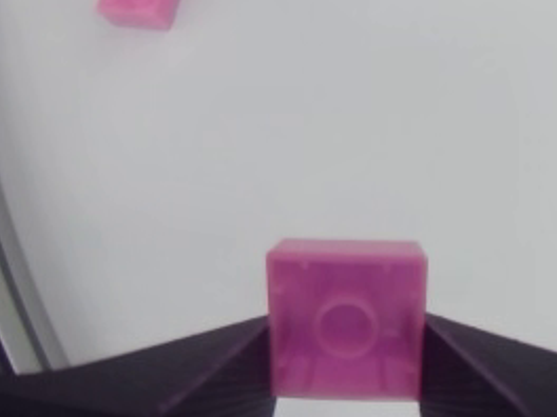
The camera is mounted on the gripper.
> How much distance lies between the spot at pixel (20, 354) and the spot at pixel (511, 180), point to point in centimeters? Roughly is fine.
22 cm
> what depth is the spot at pixel (260, 121) at
In centimeters, please. Roughly is fine.
20 cm
> What depth would a depth sensor at the camera report for the spot at pixel (20, 354) in centimeters? Roughly is fine.
18 cm
> Along the viewing direction, how far away is the spot at pixel (494, 367) in centimeters? Roughly is fine.
6 cm
> dist the spot at pixel (294, 369) to the spot at pixel (260, 121) in centimeters? Roughly is fine.
12 cm
> How far off is the spot at pixel (444, 384) from the spot at pixel (494, 367) in centimeters? Roughly is fine.
2 cm
> How far does the camera sit from the spot at pixel (444, 384) in centimeters? Roughly is fine.
7 cm
> Am I right that the spot at pixel (503, 114) is closer to the camera than the spot at pixel (294, 369), or not? (Y/N)
N
